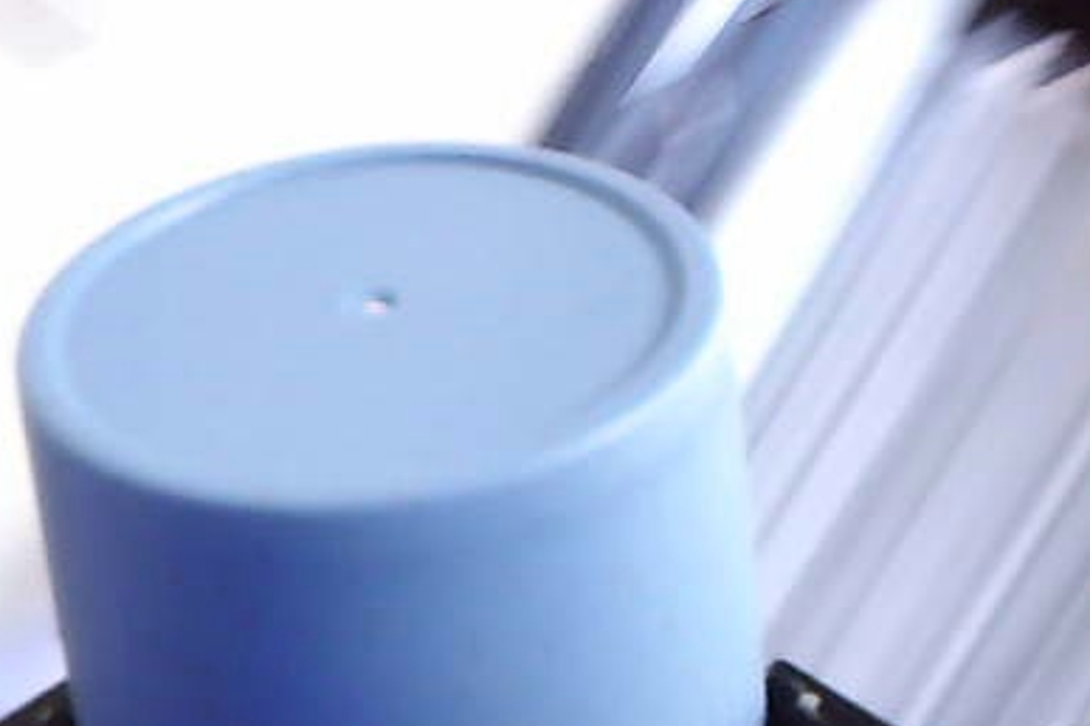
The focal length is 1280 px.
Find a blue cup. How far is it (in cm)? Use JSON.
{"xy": [395, 623], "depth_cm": 8.6}
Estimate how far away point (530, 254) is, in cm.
10.3
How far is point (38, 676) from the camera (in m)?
1.180
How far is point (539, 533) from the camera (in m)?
0.086
